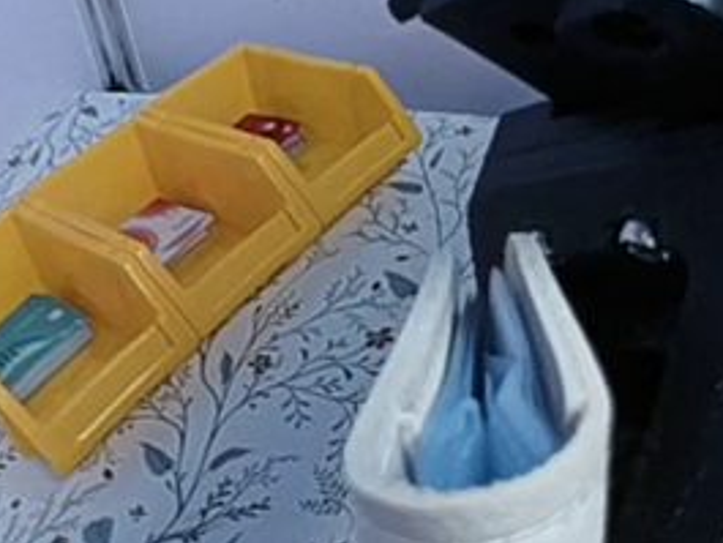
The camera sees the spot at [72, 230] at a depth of 58.1 centimetres.
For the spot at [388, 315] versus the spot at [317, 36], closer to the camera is the spot at [388, 315].
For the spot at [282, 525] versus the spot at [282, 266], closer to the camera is the spot at [282, 525].
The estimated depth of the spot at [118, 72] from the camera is 95.8 centimetres.
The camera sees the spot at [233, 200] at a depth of 65.7 centimetres.
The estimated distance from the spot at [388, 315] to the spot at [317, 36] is 36.6 centimetres.
